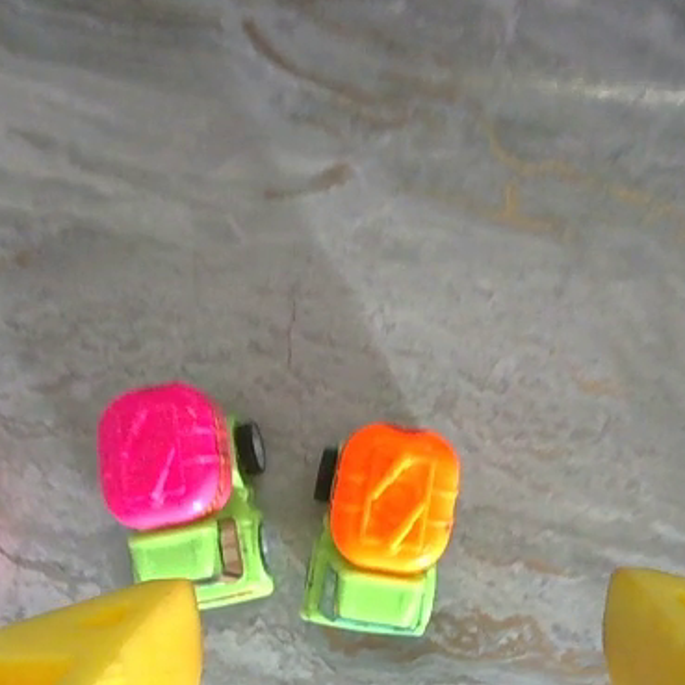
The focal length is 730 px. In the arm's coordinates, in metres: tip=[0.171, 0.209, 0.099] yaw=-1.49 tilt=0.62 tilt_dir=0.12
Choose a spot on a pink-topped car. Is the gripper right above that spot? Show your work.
Pink-topped car: at (180, 485)
Where the gripper would land: (411, 559)
Offset right in the image ≈ -0.046 m
Offset up in the image ≈ 0.016 m
Image right, in the arm's axes = (cos(yaw), sin(yaw)) = (cos(-1.49), sin(-1.49)) = (0.081, -0.997)
Image up, in the arm's axes = (-sin(yaw), cos(yaw)) = (0.997, 0.081)
Move = offset right × image right + offset up × image up = -0.046 × (0.081, -0.997) + 0.016 × (0.997, 0.081) = (0.012, 0.047) m
Target = tip + move = (0.171, 0.209) + (0.012, 0.047) = (0.183, 0.256) m
Length of the move = √(0.012² + 0.047²) = 0.049 m
Lined up (within 0.02 m)? 0.049 ≥ 0.02, so no
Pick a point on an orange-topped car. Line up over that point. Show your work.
Orange-topped car: at (390, 522)
Where the gripper would land: (411, 559)
Offset right in the image ≈ -0.003 m
Offset up in the image ≈ 0.007 m
Image right, in the arm's axes = (cos(yaw), sin(yaw)) = (cos(-1.49), sin(-1.49)) = (0.081, -0.997)
Image up, in the arm's axes = (-sin(yaw), cos(yaw)) = (0.997, 0.081)
Move = offset right × image right + offset up × image up = -0.003 × (0.081, -0.997) + 0.007 × (0.997, 0.081) = (0.007, 0.004) m
Target = tip + move = (0.171, 0.209) + (0.007, 0.004) = (0.178, 0.213) m
Length of the move = √(0.007² + 0.004²) = 0.008 m
Lined up already (within 0.02 m)? 0.008 < 0.02, so yes
